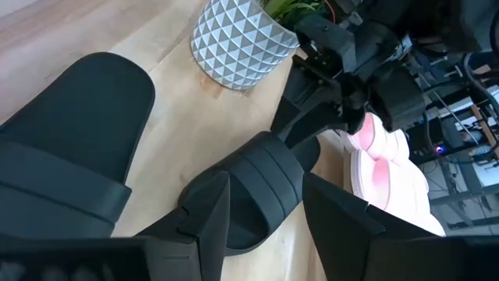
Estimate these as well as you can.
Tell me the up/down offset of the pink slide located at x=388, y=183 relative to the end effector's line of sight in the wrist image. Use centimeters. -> Down: 13.6 centimetres.
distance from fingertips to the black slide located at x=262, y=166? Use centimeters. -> Roughly 15.7 centimetres.
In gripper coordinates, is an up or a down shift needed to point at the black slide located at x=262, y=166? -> Down.
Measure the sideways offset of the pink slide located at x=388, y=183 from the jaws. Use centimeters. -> Right: 19.6 centimetres.
